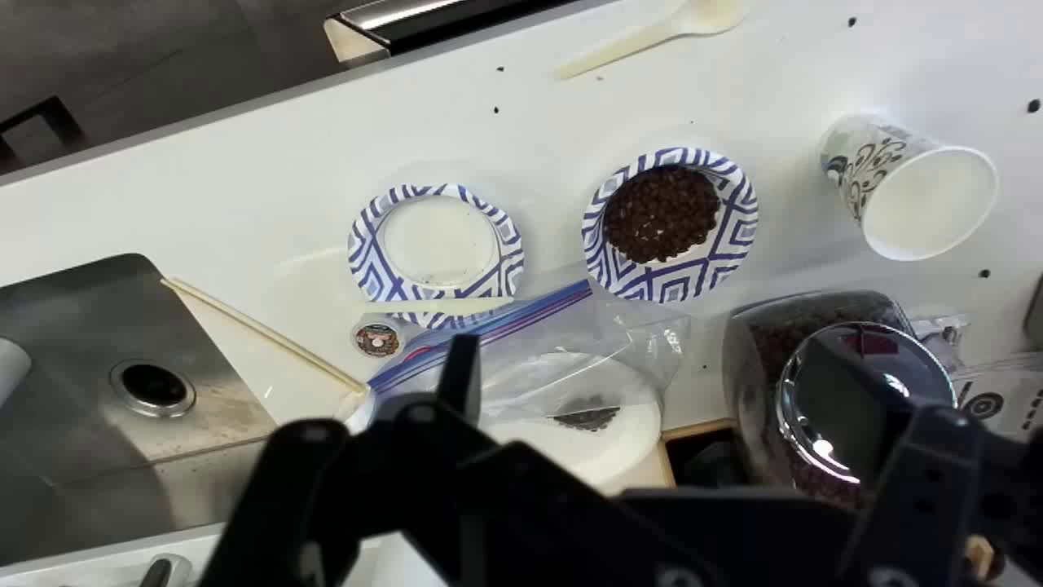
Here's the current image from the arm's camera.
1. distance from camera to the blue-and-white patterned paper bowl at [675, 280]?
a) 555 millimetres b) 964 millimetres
a) 555 millimetres
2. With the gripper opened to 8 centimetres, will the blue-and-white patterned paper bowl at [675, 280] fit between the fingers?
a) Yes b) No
b) No
